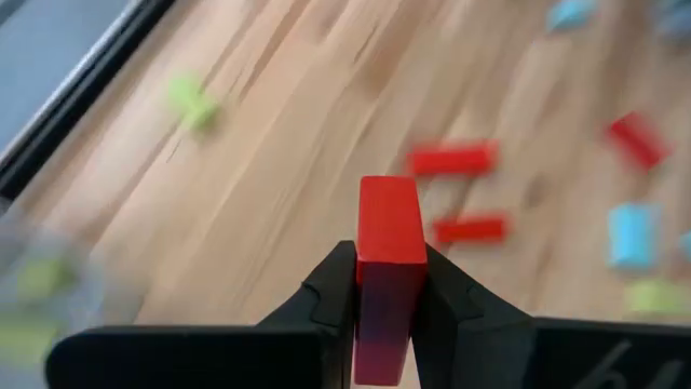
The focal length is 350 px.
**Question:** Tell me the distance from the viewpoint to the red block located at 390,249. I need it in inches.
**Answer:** ~3.2 inches

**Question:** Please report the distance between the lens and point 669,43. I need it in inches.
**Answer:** ~17.5 inches

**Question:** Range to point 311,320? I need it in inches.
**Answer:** ~2.4 inches

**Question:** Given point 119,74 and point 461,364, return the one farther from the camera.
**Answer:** point 119,74

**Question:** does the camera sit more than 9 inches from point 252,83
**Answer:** yep

